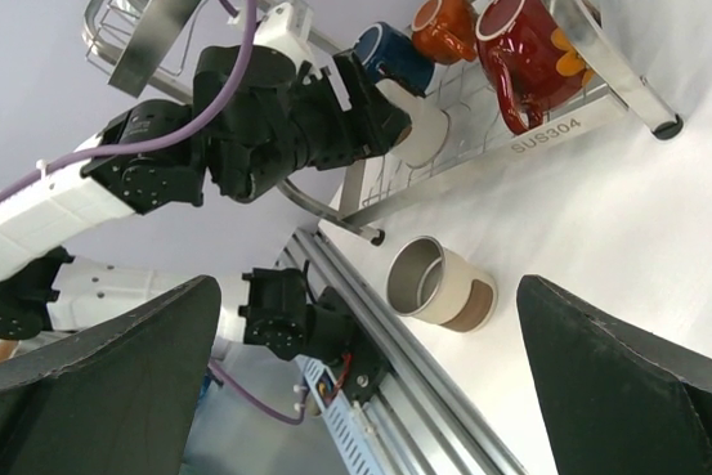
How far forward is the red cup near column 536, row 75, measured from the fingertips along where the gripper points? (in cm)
28.6 cm ahead.

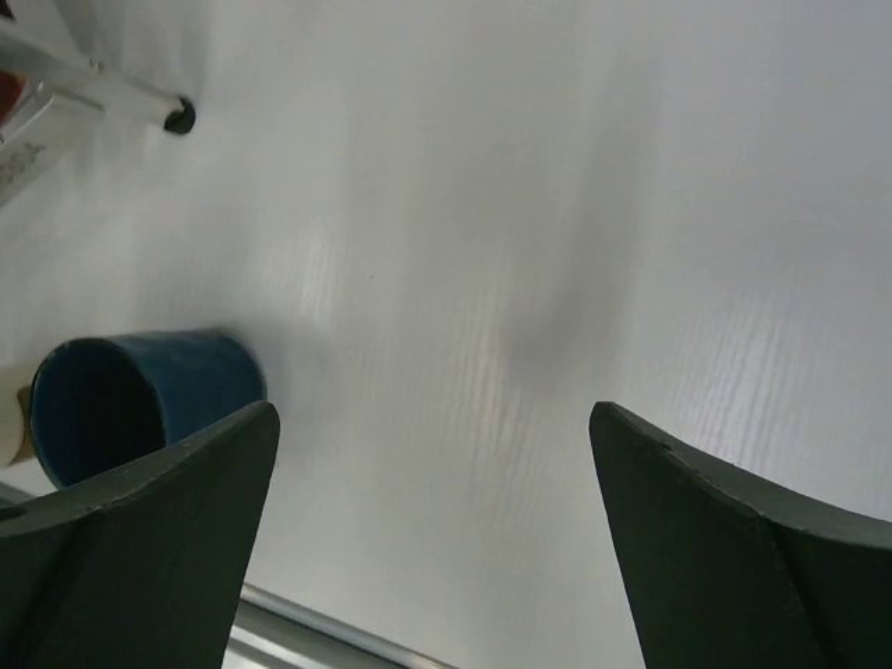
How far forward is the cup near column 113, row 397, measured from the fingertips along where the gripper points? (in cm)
9.4 cm ahead.

